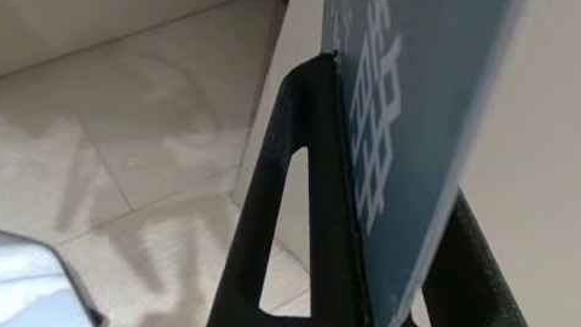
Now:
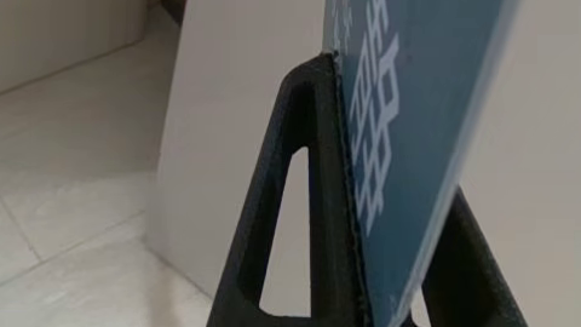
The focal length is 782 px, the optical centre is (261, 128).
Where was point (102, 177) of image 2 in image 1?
[194, 132]
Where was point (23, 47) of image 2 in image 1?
[124, 0]
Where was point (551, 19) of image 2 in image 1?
out of view
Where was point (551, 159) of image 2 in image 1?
out of view
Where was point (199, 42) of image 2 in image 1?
out of view
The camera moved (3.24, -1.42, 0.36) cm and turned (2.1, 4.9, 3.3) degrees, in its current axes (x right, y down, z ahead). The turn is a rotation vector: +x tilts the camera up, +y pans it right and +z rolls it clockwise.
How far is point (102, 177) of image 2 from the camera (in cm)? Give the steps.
Same point in image 1: (194, 132)
Lens distortion: small
Corrected for the turn = (194, 132) rotated by (-2.1, -4.9, -3.3) degrees = (127, 167)
Shift in x = 127 - 102 = 25 px
Pixels from centre = 127 - 261 = -134 px
Depth = (focal length * move right - pixels from centre * move ahead) / shift = (782 * 3.24 - (-134) * 0.36) / 25 = (2533.68 - (-48.24)) / 25 = 2581.92 / 25 = 103.3 cm
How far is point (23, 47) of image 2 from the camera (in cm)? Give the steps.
Same point in image 1: (124, 0)
Lens distortion: small
Corrected for the turn = (124, 0) rotated by (-2.1, -4.9, -3.3) degrees = (48, 37)
Shift in x = 48 - 23 = 25 px
Pixels from centre = 48 - 261 = -213 px
Depth = (focal length * move right - pixels from centre * move ahead) / shift = (782 * 3.24 - (-213) * 0.36) / 25 = (2533.68 - (-76.68)) / 25 = 2610.36 / 25 = 104.4 cm
